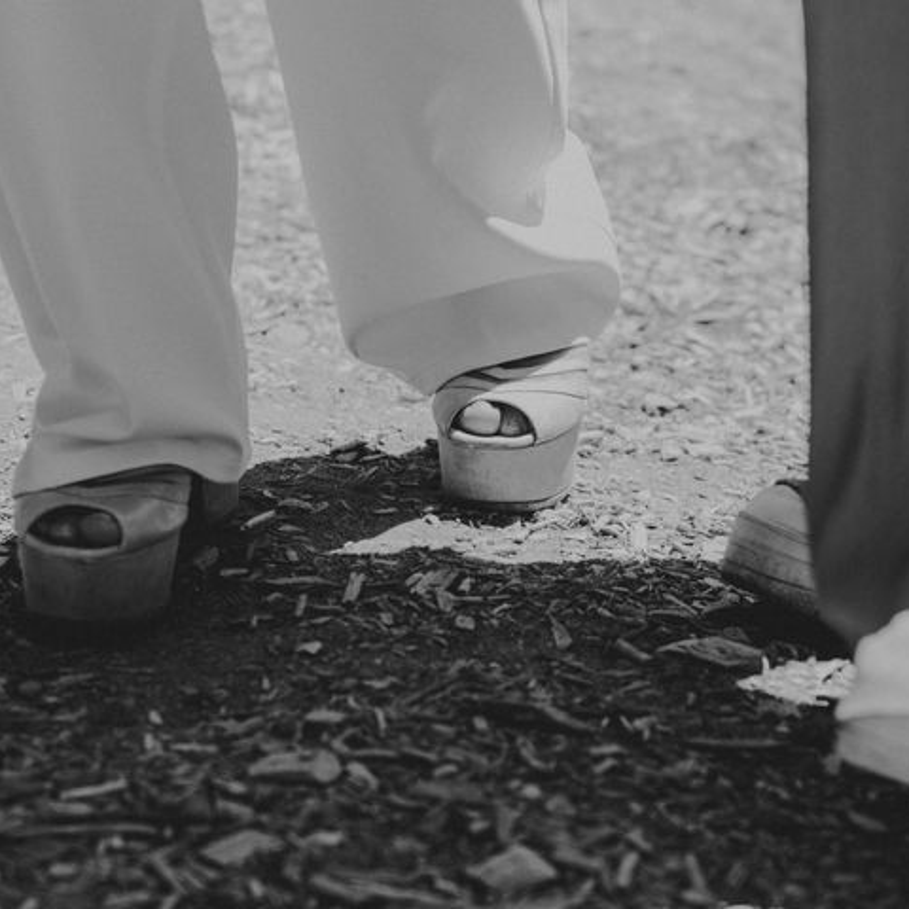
- Jaw opening for the sandal strap seen at (120, 500)? Roughly is fine. Don't use digits.
- five centimetres
- the platform sandal seen at (124, 561), width
Roughly is fine. Don't use digits.
- nine centimetres
- What's the physical length of the wood chip seen at (716, 652)? Roughly is fine. Don't use digits.
- six centimetres
